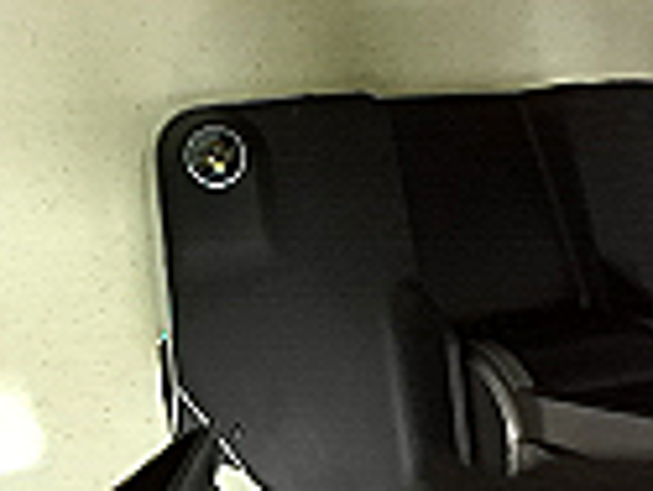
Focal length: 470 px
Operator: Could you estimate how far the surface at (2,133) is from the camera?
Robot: 638 mm or so.
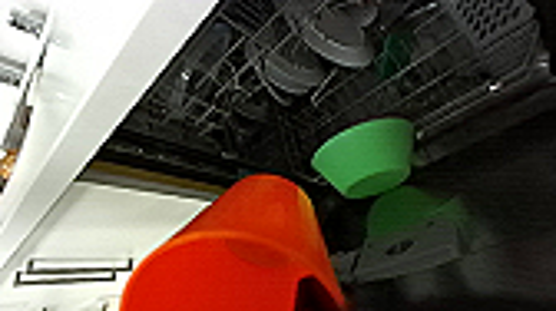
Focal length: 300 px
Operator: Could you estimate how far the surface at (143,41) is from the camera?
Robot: 222 mm or so.
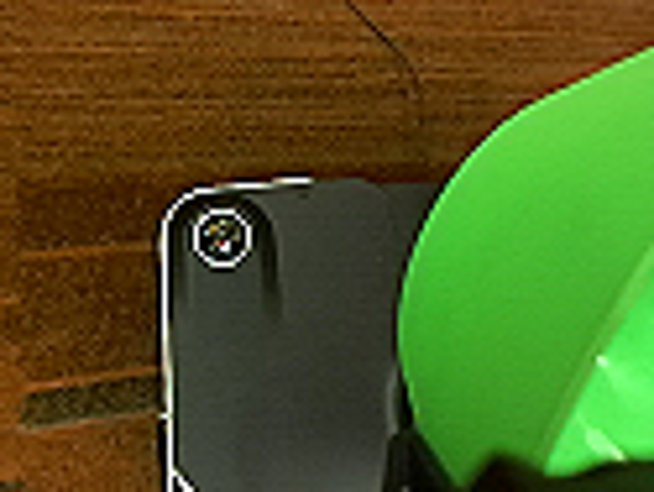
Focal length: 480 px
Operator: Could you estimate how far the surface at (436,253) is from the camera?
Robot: 125 mm or so.
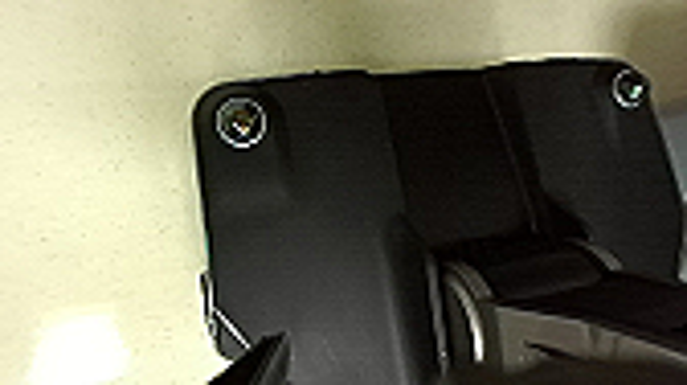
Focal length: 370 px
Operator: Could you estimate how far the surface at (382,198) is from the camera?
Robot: 438 mm or so.
